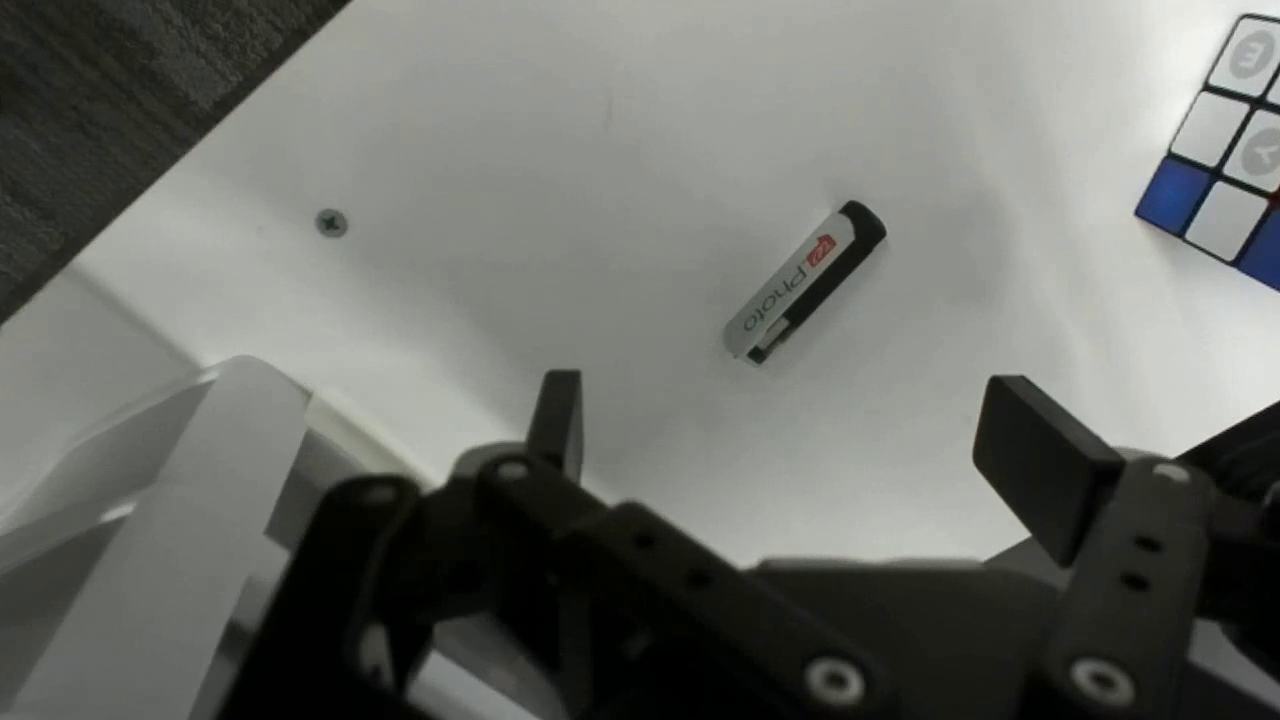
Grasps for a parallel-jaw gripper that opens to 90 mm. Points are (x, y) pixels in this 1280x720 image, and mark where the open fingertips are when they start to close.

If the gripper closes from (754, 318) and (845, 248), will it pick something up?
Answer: No

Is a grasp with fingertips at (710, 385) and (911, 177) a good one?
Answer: Yes

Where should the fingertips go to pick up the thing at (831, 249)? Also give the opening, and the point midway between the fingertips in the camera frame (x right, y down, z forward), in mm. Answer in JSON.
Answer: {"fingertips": [[760, 252], [835, 313]], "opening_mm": 34, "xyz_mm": [47, -24, 219]}

